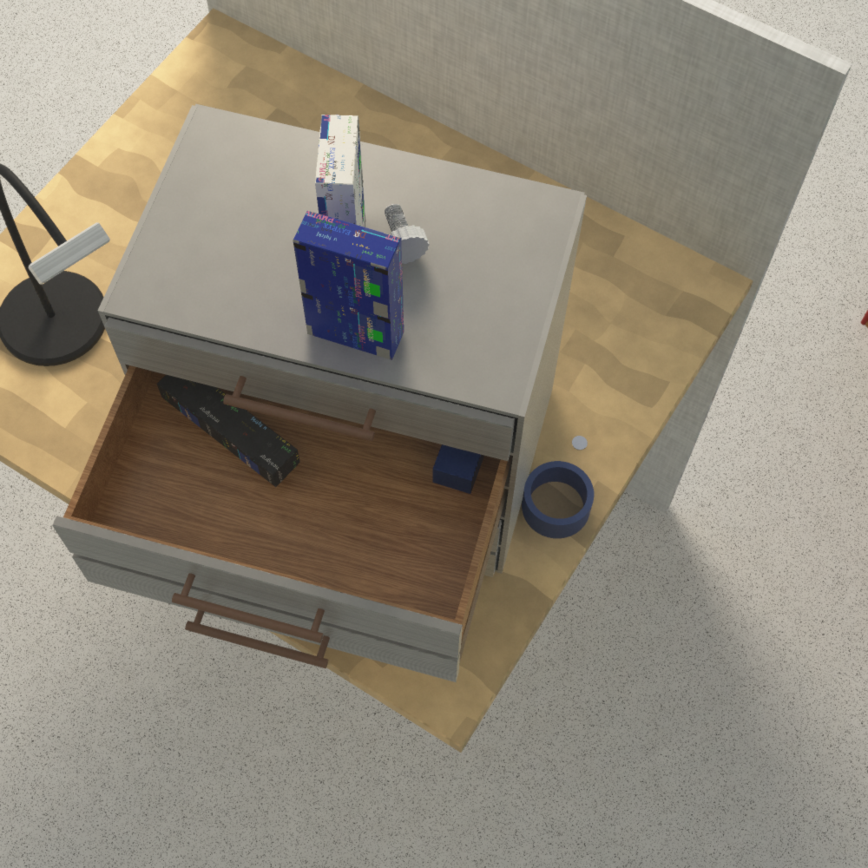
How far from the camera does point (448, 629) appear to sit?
137.9 centimetres

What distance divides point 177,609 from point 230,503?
122.6cm

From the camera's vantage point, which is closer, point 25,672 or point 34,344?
point 34,344

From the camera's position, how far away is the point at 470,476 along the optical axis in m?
1.502

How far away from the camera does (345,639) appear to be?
4.918 feet

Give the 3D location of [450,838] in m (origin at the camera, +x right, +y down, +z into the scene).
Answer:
(0.030, 0.757, 2.491)

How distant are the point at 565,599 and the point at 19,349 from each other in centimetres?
125.1

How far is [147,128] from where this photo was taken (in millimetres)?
2123

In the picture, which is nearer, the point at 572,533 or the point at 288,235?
the point at 288,235

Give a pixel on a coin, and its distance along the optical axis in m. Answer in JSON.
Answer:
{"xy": [579, 443], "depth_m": 1.876}

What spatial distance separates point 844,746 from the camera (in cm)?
257.1

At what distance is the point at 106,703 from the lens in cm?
260.2

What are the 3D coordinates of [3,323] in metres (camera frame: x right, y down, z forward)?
(-0.627, -0.161, 1.940)

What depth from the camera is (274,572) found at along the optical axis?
55.98 inches

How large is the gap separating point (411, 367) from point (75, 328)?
0.734 meters

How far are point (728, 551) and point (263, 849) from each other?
1100mm

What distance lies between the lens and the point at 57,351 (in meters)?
1.920

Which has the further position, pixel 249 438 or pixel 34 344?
pixel 34 344
